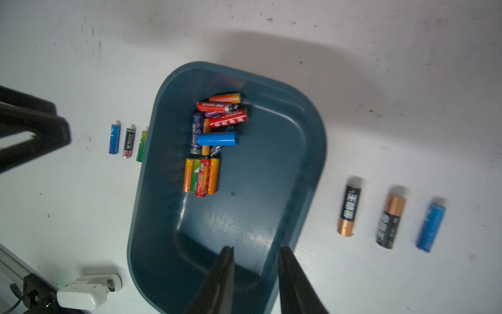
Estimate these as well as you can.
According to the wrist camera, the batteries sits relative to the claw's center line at 11 mm up.
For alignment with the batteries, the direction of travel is left.
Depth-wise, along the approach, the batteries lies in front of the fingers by 126 mm.
